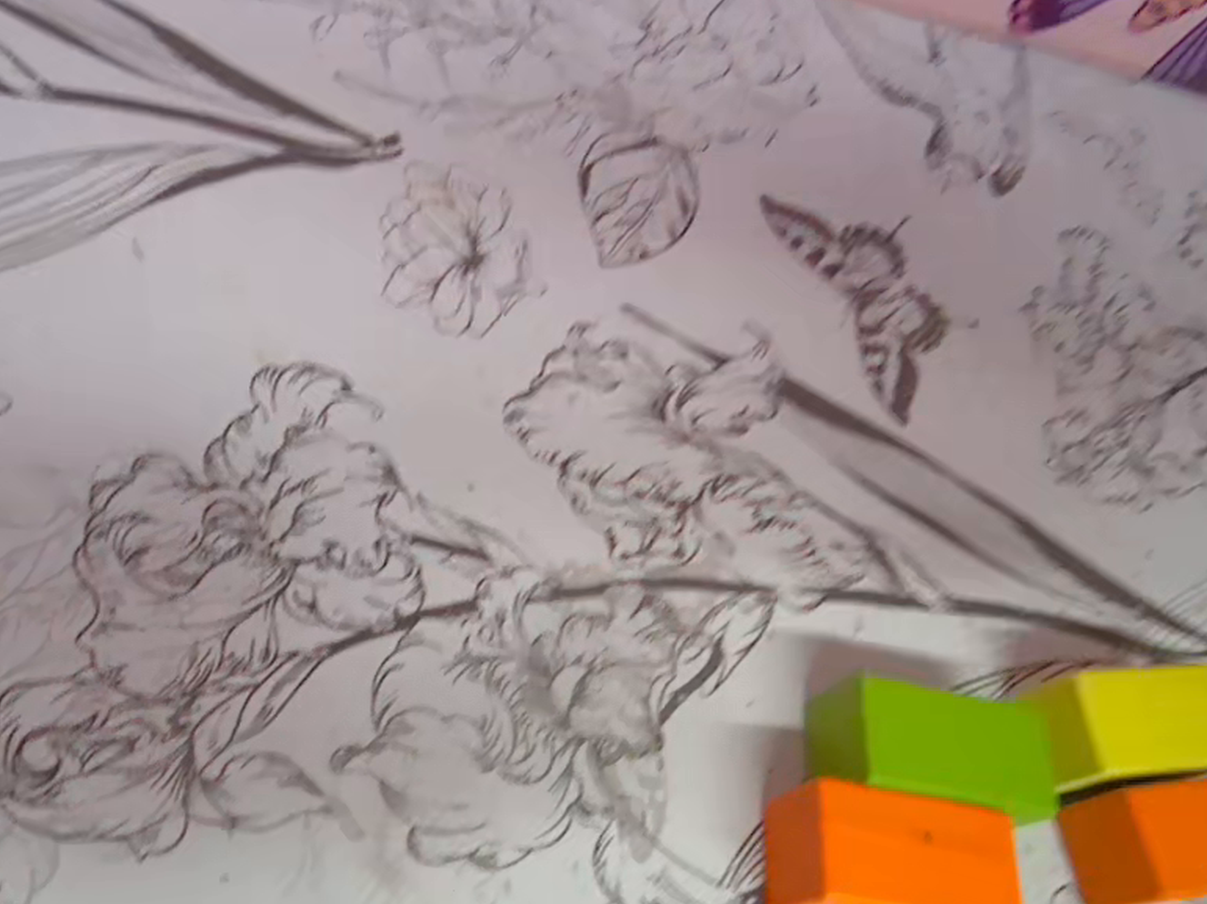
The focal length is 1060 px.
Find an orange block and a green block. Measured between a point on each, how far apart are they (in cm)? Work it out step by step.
Orange block: pixel (881, 862), depth ≈ 27.3 cm
Green block: pixel (902, 738), depth ≈ 29.0 cm
Difference in the image plane ≈ 2.9 cm
Depth difference = 29.0 − 27.3 = 1.7 cm
Straight-line distance = √(difference in the image plane² + depth difference²) = √(2.9² + 1.7²) = 3.4 cm
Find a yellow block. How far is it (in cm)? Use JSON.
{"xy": [1141, 726], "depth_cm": 31.9}
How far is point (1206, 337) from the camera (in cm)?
45.2
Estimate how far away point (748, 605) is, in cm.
32.8
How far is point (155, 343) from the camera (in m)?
0.302
